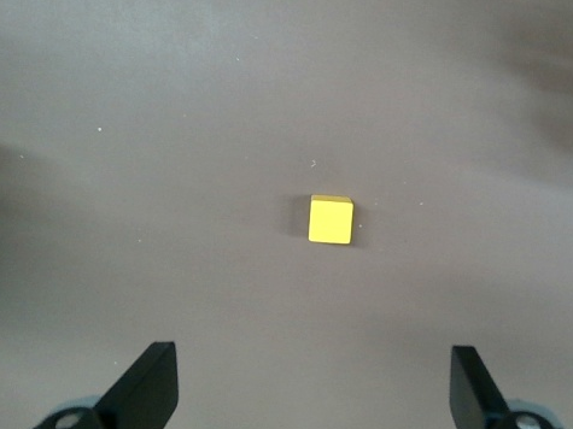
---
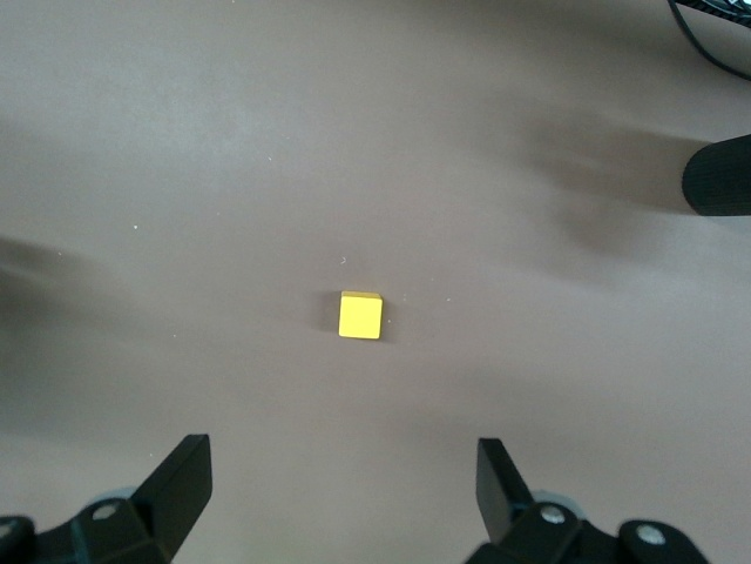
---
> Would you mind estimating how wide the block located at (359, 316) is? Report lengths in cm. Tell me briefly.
The block located at (359, 316): about 5.1 cm.
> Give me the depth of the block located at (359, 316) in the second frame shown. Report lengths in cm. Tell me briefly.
Roughly 55.0 cm from the viewpoint.
